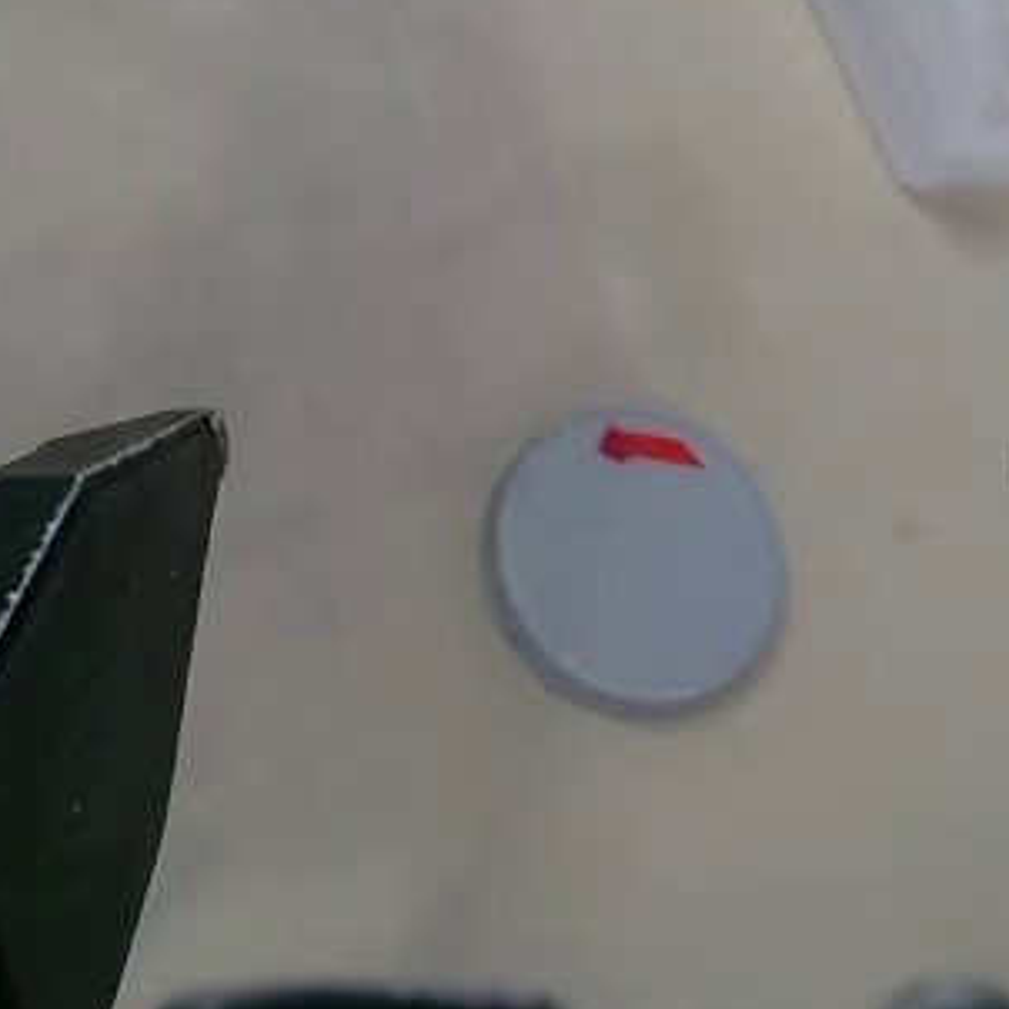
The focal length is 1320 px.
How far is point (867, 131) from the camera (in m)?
0.277
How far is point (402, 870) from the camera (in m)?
0.176
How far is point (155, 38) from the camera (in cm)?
23.1
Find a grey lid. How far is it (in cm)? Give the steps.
Position in the image: (636, 546)
Edge pixels: (553, 436), (717, 692)
Size in pixels = √((717 − 553)² + (692 − 436)²) = 304 px
Physical size ≈ 4.7 cm
Distance = focal length × physical size / size in pixels = 1320 × 4.7 / 304 = 20.4 cm
